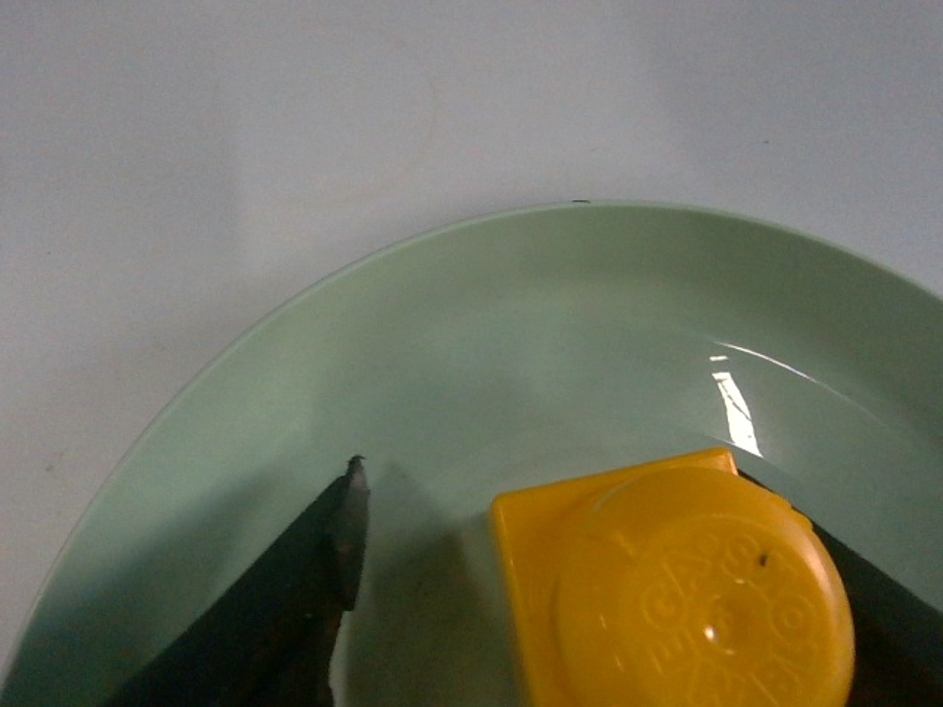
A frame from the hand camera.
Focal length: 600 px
Query: The gripper must shift which way to line up with the yellow block @ <669, 582>, left or right?
Result: Right
Query: Along the line the hand is pointing, how far ahead of the fingertips does the pale green plate @ <503, 352> lie?
Result: 24 millimetres
Query: how far up or down should you move the gripper, in its own frame, to line up on the pale green plate @ <503, 352>?
Result: 15 millimetres up
Query: What depth would a depth sensor at the camera report for the yellow block @ <669, 582>?
Result: 63 millimetres
